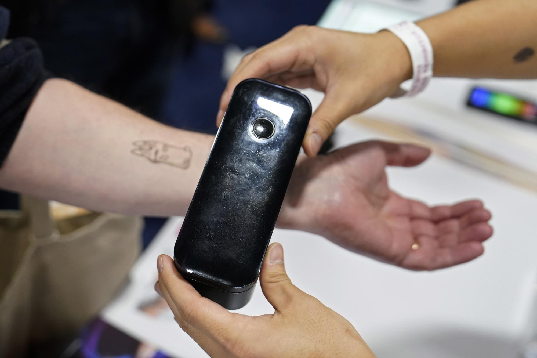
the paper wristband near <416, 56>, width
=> 0.7 inches
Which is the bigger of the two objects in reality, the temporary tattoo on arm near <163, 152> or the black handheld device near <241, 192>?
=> the black handheld device
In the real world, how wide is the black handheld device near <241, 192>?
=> 2.2 inches
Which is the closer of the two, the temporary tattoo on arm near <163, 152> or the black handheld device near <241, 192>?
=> the black handheld device
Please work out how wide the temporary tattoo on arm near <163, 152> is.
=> 0.6 inches
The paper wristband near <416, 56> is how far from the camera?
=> 19.2 inches
